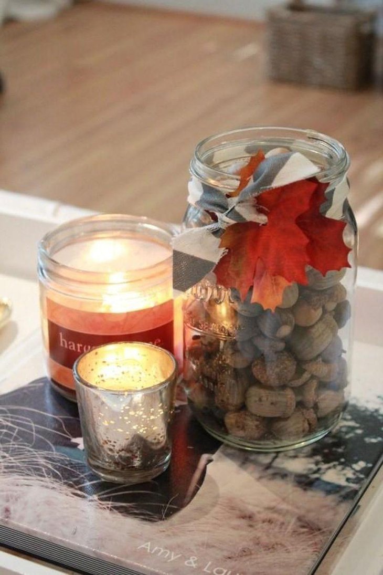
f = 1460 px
1. What distance separates the spot at pixel column 206, row 491 from the camera?
82.6 centimeters
2. What is the distance between the camera and the glass mason jar near column 261, row 343?
82.3 centimeters
3. Work out how far the ribbon bow is from the camera's viewpoint.
79.3 centimeters
